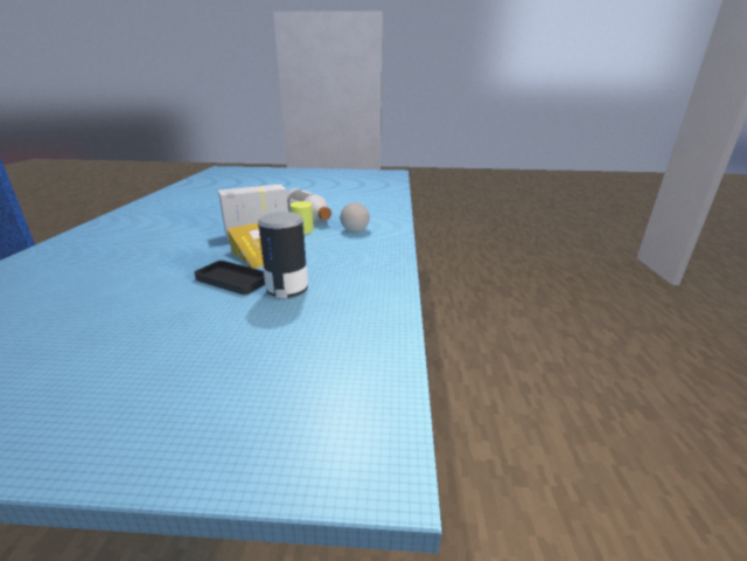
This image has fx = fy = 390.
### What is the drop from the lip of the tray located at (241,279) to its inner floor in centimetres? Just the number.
1.2

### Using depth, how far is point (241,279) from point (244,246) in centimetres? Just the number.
10.2

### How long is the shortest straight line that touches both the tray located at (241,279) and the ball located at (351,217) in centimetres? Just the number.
24.7

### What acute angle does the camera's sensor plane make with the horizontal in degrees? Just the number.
63

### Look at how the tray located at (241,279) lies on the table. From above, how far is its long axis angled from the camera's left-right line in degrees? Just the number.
27

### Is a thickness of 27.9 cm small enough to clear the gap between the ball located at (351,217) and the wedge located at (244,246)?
no

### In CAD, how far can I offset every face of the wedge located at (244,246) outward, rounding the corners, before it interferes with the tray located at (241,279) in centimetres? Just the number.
1.9

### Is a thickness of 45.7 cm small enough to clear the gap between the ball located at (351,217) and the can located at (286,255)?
no

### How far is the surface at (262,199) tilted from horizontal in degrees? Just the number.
90

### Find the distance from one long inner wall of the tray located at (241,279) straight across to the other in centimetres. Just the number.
5.7

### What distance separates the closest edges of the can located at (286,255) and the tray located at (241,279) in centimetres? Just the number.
1.3

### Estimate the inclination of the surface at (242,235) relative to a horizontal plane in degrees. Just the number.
25

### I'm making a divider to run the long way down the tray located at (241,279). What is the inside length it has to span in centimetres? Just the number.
11.3

